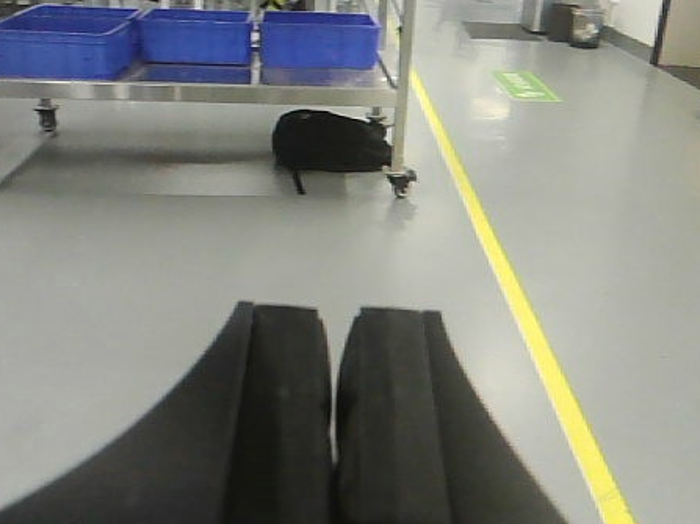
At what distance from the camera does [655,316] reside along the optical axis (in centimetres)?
207.5

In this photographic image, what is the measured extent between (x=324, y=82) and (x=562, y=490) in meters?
1.633

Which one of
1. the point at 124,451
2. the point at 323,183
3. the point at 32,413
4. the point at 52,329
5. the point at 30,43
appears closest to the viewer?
the point at 124,451

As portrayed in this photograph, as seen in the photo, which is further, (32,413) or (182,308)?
(182,308)

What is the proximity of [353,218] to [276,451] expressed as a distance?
7.993ft

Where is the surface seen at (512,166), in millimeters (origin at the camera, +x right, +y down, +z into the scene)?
(650, -382, 3082)

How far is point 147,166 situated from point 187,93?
449 mm

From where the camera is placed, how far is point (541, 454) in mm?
1556

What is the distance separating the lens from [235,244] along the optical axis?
2.282 m

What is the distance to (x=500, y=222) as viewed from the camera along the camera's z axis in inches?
100.82

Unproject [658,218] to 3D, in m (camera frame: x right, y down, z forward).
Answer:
(1.047, -0.154, 2.684)

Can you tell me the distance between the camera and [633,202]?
9.170ft

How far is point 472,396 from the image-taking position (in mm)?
99

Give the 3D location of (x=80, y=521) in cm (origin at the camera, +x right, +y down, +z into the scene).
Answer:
(-2.3, 2.2, 6.8)

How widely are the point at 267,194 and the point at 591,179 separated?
1258 millimetres

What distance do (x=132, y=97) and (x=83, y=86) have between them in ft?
0.514

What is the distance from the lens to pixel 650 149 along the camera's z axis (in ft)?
11.075

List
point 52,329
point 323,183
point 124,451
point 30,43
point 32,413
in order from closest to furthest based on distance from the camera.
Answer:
1. point 124,451
2. point 32,413
3. point 52,329
4. point 30,43
5. point 323,183

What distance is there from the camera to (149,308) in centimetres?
192.9

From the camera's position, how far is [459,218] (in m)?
2.575

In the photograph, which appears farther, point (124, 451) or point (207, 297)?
point (207, 297)

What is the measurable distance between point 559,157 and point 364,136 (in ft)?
2.821

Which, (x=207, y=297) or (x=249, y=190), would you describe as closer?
(x=207, y=297)
